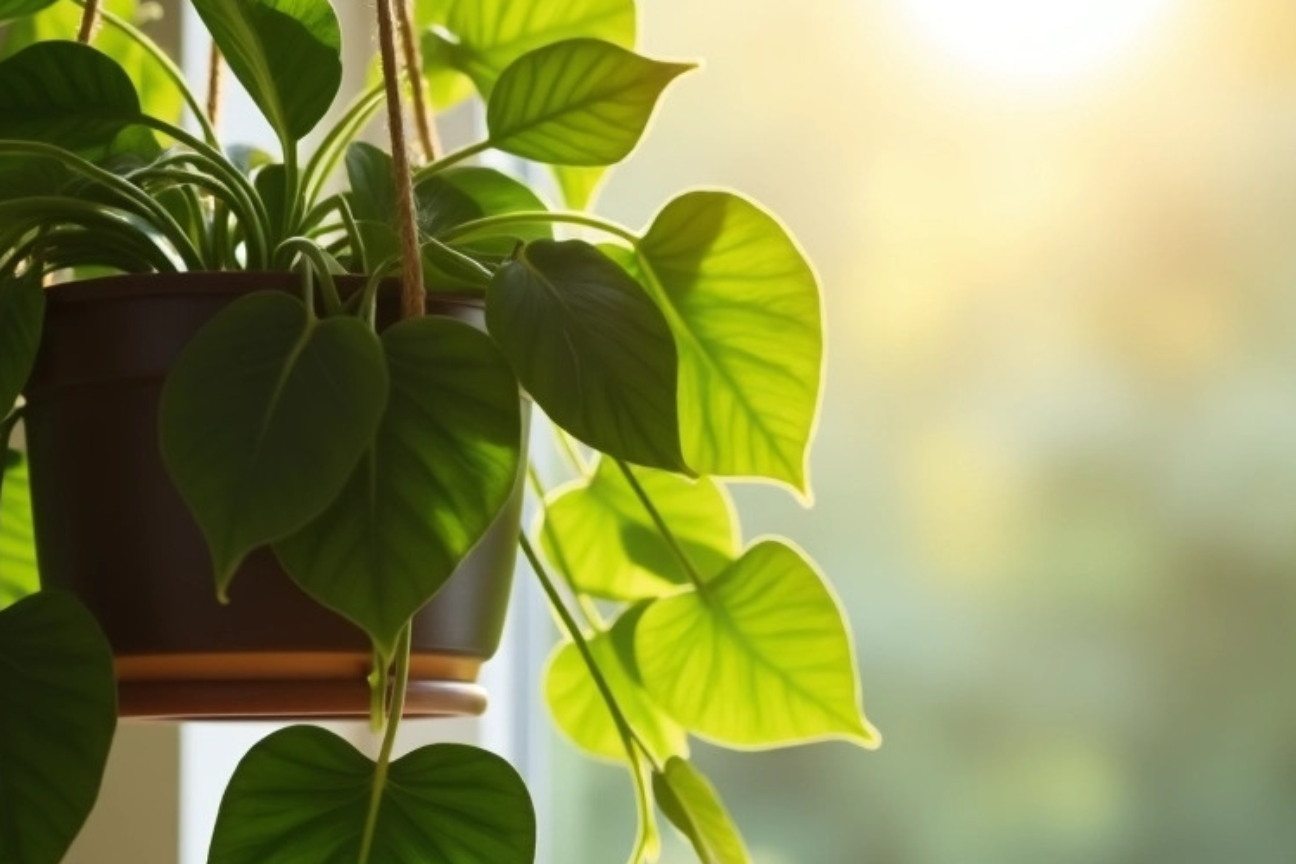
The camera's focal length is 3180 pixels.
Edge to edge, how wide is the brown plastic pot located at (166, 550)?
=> 15.3 cm.
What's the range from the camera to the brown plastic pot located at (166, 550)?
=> 101.6 cm.
